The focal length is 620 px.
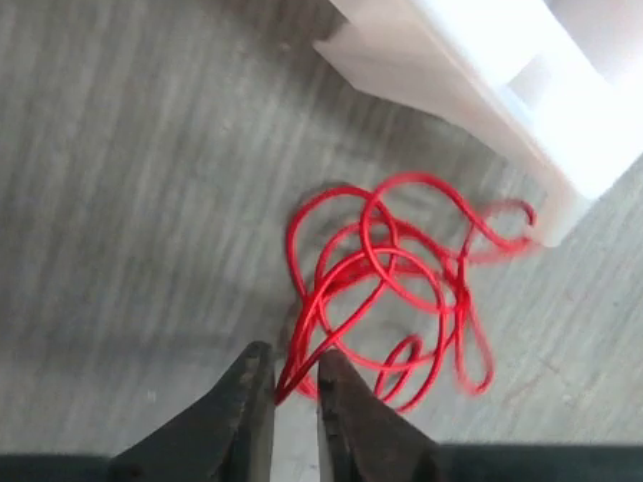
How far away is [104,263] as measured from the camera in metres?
0.14

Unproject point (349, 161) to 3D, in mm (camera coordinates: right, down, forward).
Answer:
(7, -19, 152)

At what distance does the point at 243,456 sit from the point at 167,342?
0.08 metres

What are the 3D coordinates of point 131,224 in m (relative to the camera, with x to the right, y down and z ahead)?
(-0.044, -0.004, 0.143)

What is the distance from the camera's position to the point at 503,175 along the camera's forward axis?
6.49 inches

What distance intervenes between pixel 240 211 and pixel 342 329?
0.138ft

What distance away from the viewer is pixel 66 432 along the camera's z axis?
155mm

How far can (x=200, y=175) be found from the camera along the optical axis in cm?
14.4

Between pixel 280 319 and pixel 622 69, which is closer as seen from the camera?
pixel 622 69

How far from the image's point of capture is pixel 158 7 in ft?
0.43

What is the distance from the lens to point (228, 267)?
0.15m

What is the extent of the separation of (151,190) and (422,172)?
67mm

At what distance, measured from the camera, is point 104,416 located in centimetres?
15.6

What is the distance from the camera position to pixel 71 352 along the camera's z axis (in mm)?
149

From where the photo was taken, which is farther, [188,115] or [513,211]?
[513,211]

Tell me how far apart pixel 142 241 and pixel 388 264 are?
6.2 centimetres

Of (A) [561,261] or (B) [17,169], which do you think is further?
(A) [561,261]

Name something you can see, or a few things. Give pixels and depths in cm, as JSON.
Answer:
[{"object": "white bin", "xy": [441, 36], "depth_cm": 7.0}]
